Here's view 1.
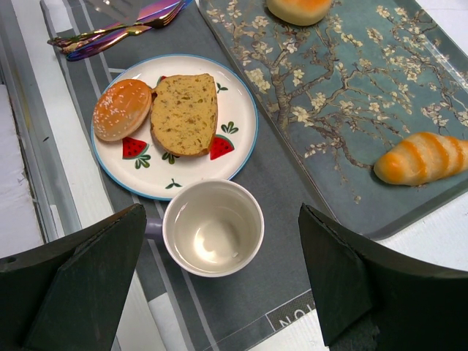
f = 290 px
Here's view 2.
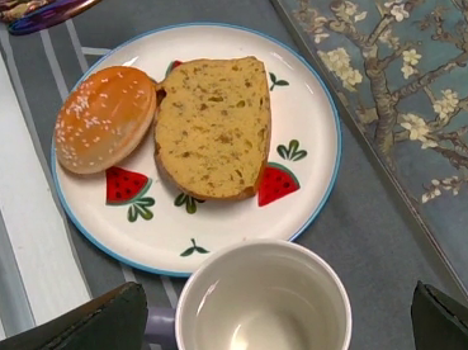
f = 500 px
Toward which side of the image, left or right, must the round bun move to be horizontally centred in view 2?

Right

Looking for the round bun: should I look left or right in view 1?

Left

